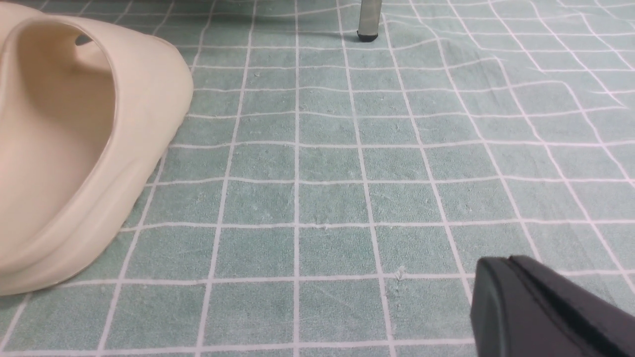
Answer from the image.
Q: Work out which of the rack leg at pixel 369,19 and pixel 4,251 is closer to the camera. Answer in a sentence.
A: For the rack leg at pixel 369,19 versus pixel 4,251, closer to the camera is pixel 4,251.
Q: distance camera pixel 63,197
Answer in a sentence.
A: The range from the camera to pixel 63,197 is 27.1 cm.
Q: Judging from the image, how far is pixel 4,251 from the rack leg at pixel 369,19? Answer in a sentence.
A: Pixel 4,251 and the rack leg at pixel 369,19 sit about 36.3 cm from each other.
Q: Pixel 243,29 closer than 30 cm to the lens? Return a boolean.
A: False
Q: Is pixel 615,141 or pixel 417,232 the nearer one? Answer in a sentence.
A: Comparing pixel 615,141 and pixel 417,232, the smaller distance from the camera belongs to pixel 417,232.
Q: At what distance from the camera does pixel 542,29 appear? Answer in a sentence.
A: From the look of it, pixel 542,29 is 49.4 cm from the camera.
